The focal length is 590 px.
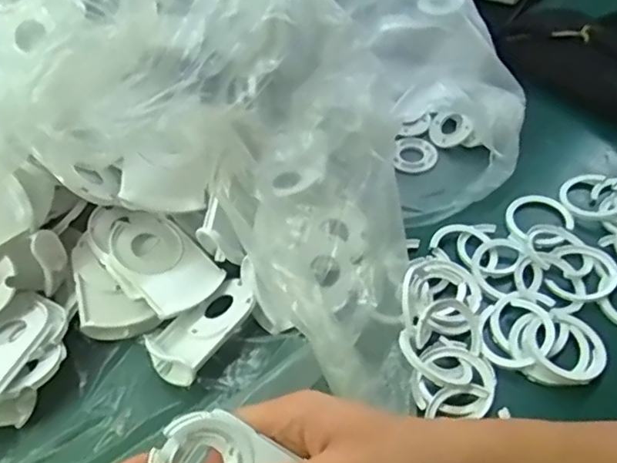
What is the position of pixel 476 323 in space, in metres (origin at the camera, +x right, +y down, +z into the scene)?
(0.114, 0.063, 0.403)

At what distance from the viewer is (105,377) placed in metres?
0.411

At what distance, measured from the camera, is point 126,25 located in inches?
15.62

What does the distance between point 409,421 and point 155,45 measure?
297 millimetres

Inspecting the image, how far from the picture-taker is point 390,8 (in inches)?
22.91

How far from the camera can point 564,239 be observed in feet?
1.503

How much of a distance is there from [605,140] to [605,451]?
35.0 cm

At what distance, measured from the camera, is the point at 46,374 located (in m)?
0.377

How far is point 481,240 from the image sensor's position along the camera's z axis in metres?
0.465

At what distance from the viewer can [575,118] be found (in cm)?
57.2

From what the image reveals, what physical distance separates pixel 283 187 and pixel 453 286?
14.7cm

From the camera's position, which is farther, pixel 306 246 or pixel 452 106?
pixel 452 106

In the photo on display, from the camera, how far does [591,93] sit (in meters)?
0.544

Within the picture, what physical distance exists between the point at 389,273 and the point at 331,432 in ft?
0.543

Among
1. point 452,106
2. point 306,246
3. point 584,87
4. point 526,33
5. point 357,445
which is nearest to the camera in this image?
point 357,445

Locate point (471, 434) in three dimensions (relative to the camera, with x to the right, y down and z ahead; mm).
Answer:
(83, 103, 301)

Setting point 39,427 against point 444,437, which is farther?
point 39,427

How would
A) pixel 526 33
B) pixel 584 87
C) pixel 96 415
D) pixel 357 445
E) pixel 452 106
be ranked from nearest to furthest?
pixel 357 445
pixel 96 415
pixel 452 106
pixel 584 87
pixel 526 33

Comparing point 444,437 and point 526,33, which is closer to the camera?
point 444,437

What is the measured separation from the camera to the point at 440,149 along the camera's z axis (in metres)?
0.541

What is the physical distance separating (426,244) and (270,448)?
8.51 inches

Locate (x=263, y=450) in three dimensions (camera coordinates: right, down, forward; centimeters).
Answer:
(-2.3, 11.4, 30.8)

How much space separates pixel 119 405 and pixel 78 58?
226 mm
